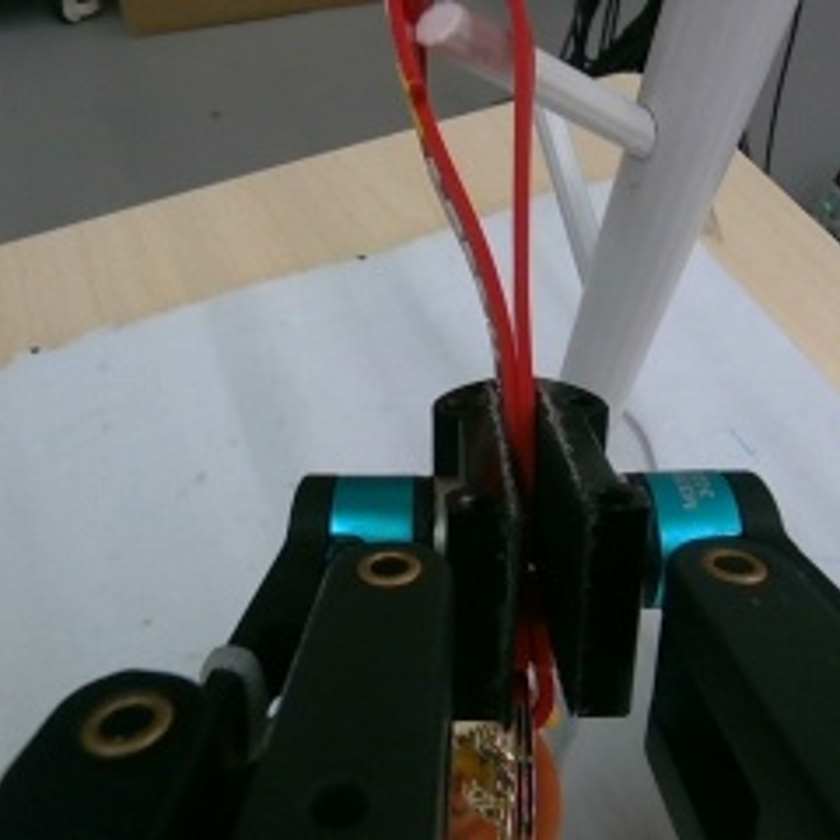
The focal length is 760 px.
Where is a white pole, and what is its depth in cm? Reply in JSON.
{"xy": [719, 36], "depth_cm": 12.2}
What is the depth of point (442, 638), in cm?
6.1
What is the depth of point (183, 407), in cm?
26.6
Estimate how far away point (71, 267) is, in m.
0.322
